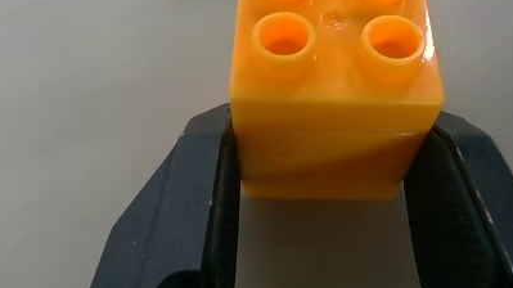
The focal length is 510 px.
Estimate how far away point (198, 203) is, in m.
0.066
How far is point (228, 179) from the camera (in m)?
0.077
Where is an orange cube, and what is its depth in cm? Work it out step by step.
Pixel: (334, 68)
Opposite edges: (230, 71), (440, 71)
Size in pixels = 440 - 230 = 210 px
Physical size ≈ 3.2 cm
Depth = focal length * physical size / size in pixels = 510 * 3.2 / 210 = 7.8 cm
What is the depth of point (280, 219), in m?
0.088
